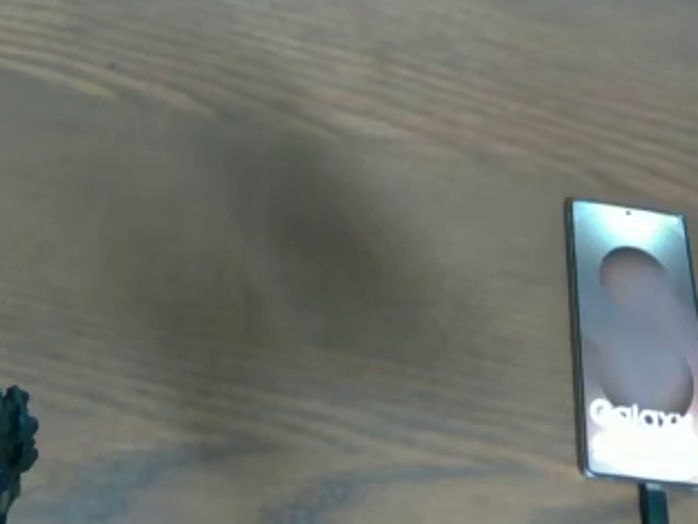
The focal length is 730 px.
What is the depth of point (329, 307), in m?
0.389
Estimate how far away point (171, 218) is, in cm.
39.5
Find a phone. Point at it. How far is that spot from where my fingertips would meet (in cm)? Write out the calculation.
Where the fingertips would meet: at (363, 428), depth ≈ 9.5 cm
Phone: at (640, 361), depth ≈ 40.3 cm
Forward = object depth - fingertip depth = 40.3 - 9.5 = 30.8 cm
Right of the fingertips ≈ 15.1 cm
Down from the fingertips ≈ 7.3 cm
Distance = sqrt(forward^2 + right^2 + down^2) = sqrt(30.8^2 + 15.1^2 + 7.3^2) = 35.1 cm
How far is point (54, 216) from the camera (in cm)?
38.2
